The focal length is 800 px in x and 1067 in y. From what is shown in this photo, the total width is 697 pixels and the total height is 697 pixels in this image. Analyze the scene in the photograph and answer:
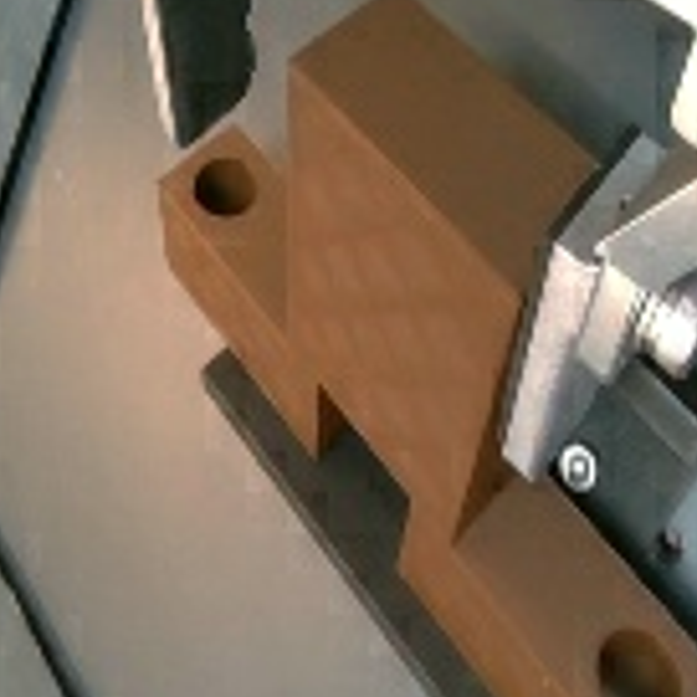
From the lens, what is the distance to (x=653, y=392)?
167 mm

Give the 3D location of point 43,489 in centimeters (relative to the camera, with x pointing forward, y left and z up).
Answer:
(34.5, 13.5, -4.7)

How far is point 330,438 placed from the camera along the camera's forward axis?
23.5cm

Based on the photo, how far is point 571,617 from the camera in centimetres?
18.5

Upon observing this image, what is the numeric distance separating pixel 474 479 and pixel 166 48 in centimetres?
9.1

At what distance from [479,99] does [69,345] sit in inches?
9.08

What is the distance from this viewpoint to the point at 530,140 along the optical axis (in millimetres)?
152

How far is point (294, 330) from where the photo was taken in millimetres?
206

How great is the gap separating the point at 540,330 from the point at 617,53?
0.411 ft

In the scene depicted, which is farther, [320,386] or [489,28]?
[489,28]

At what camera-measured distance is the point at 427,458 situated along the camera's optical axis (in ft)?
0.59

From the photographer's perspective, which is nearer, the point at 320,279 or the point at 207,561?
the point at 320,279

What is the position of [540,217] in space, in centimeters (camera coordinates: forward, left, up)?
(14.3, -3.4, 1.7)

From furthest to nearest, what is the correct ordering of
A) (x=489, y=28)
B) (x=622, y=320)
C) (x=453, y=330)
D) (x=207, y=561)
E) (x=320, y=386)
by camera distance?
(x=207, y=561) → (x=489, y=28) → (x=320, y=386) → (x=453, y=330) → (x=622, y=320)

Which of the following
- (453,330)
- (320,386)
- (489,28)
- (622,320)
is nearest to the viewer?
(622,320)

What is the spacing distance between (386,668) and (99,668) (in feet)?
0.46

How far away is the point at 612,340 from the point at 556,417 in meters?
0.02

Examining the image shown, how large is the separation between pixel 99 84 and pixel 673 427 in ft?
0.80

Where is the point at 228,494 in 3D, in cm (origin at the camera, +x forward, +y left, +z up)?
(29.0, 4.4, -4.0)

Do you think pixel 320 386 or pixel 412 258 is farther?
pixel 320 386

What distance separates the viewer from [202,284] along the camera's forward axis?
24.4cm

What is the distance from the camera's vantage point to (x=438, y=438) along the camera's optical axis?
0.17 m

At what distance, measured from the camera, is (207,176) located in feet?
0.81
